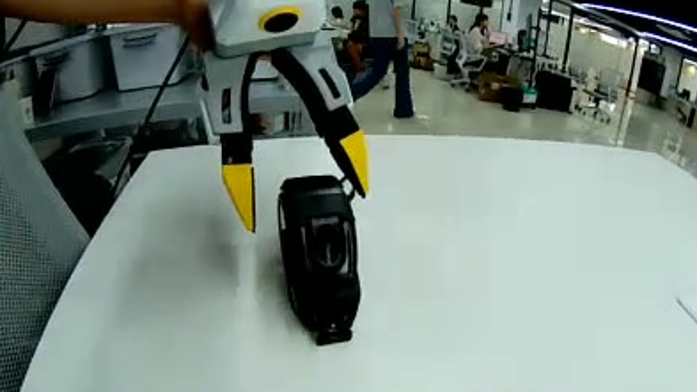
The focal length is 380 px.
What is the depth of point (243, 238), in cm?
33.6
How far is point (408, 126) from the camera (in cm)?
325.9
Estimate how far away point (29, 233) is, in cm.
25.2
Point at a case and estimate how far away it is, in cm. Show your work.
Pixel: (318, 252)
Edges: (282, 262), (357, 257)
Size in pixels = √((357 − 282)² + (262 − 257)²) = 75 px
True size ≈ 4.9 cm
Depth = focal length × true size ÷ size in pixels = 380 × 4.9 ÷ 75 = 24.8 cm
